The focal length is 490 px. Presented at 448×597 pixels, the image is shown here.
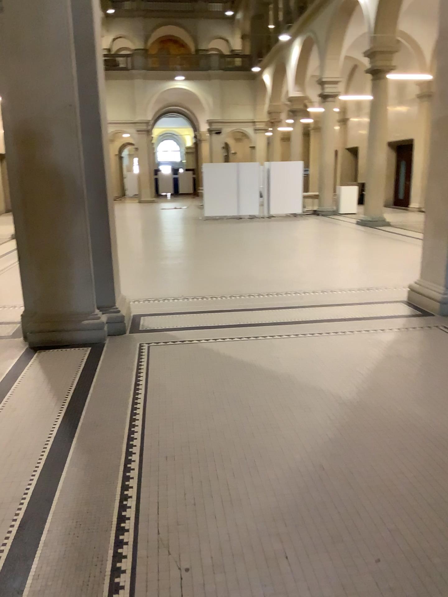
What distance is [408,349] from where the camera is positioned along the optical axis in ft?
14.2

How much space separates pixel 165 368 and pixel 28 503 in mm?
1772

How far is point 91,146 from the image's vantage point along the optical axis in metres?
4.63

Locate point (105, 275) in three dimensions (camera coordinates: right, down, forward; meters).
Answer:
(-1.17, -0.17, 4.89)

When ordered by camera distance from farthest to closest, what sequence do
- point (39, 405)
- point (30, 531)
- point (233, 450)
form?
point (39, 405)
point (233, 450)
point (30, 531)

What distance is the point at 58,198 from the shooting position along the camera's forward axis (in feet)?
14.8

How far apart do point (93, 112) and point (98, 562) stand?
152 inches

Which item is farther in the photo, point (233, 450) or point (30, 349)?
point (30, 349)

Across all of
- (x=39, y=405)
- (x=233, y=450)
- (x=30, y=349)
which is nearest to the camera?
(x=233, y=450)

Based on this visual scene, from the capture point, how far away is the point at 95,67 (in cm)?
458

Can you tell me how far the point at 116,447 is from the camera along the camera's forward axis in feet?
9.43

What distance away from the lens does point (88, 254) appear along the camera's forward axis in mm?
4785

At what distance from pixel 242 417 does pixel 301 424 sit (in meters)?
0.38

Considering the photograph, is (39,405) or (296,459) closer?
(296,459)

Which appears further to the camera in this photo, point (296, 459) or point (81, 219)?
point (81, 219)

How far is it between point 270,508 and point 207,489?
0.34 m

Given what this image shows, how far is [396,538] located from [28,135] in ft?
13.5

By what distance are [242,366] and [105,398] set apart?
1.15 meters

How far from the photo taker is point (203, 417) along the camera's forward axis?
126 inches

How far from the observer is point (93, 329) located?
478 centimetres

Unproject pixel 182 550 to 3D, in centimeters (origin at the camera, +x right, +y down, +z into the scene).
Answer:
(-17, 109, 207)

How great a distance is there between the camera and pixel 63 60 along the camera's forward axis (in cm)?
429

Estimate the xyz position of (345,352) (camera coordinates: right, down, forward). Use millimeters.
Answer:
(1066, 525, 4305)
